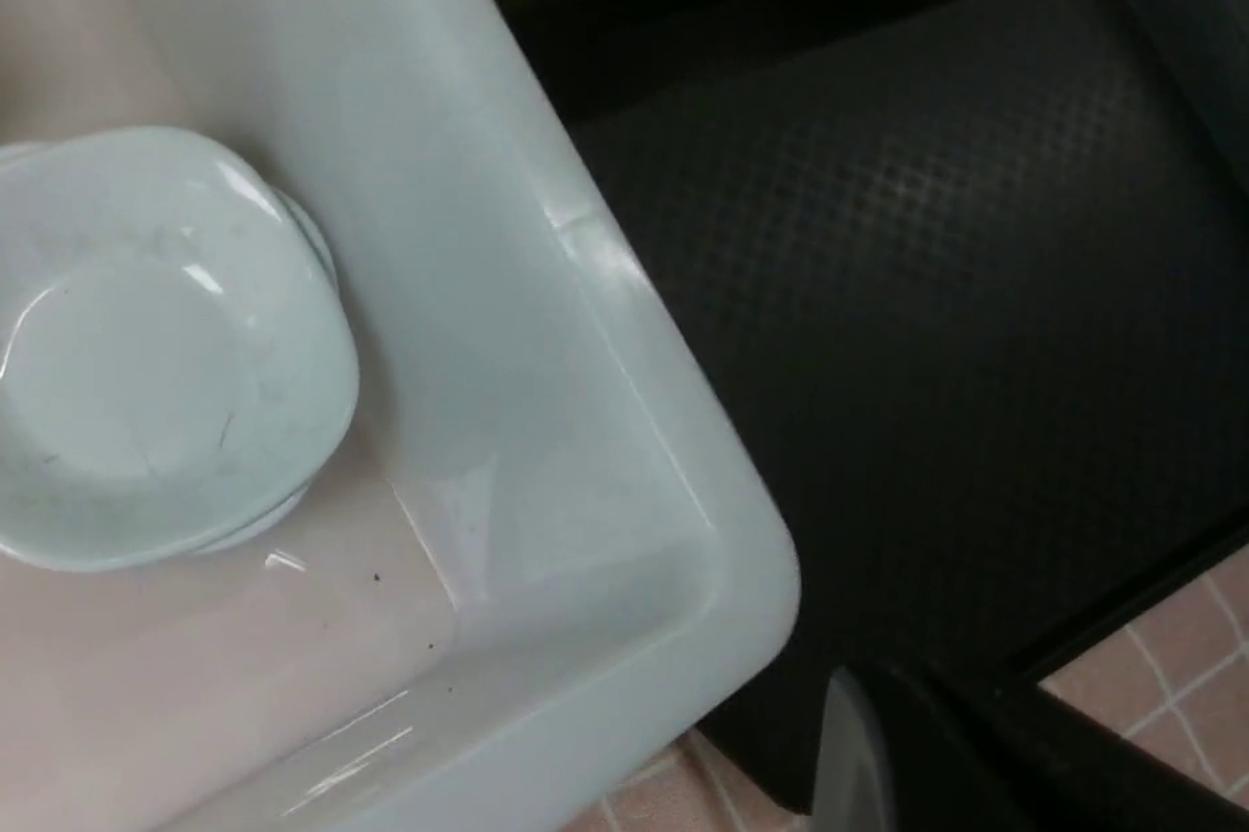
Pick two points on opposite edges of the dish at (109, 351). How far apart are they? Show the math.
Actual span ≈ 12.9 cm
Opposite edges: (72, 141), (156, 560)
Span in pixels = √((156 - 72)² + (560 - 141)²) = 427 px
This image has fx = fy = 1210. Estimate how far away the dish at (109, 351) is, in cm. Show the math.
Distance = focal length × actual span / span in pixels = 1210 × 12.9 / 427 = 36.6 cm
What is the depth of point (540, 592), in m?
0.353
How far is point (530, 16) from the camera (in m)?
0.457
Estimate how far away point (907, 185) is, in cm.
51.2
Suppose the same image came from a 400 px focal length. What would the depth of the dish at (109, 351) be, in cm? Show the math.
Distance = focal length × actual span / span in pixels = 400 × 12.9 / 427 = 12.1 cm
